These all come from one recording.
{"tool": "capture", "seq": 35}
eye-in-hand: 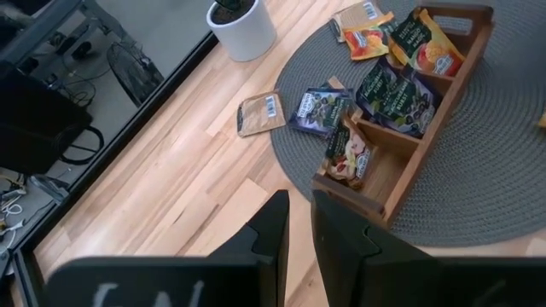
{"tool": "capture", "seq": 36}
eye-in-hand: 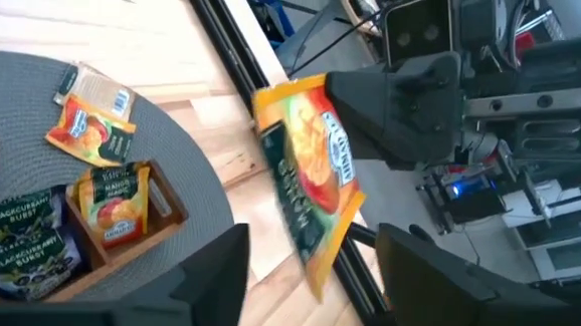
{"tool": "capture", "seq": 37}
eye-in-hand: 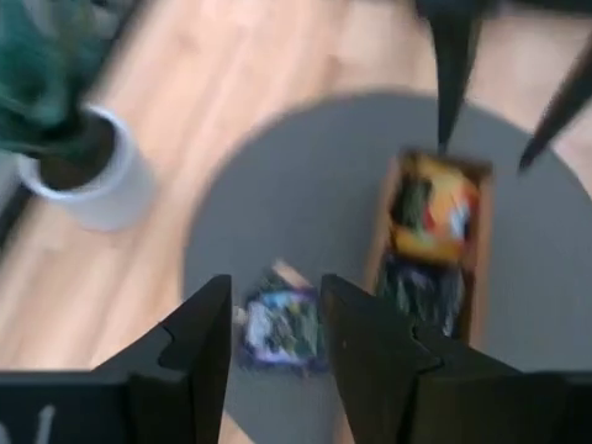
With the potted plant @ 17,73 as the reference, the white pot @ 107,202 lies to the right in the picture.
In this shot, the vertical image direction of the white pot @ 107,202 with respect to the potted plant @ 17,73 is down.
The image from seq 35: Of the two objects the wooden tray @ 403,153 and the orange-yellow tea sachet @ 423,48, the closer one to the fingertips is the wooden tray.
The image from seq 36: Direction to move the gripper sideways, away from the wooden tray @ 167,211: right.
